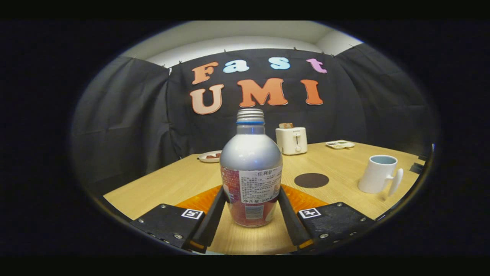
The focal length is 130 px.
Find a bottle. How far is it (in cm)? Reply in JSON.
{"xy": [250, 158], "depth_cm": 10.2}
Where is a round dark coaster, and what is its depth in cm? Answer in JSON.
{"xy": [307, 180], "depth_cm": 27.9}
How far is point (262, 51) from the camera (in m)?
0.837
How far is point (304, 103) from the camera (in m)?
0.864
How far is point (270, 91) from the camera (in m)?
0.880
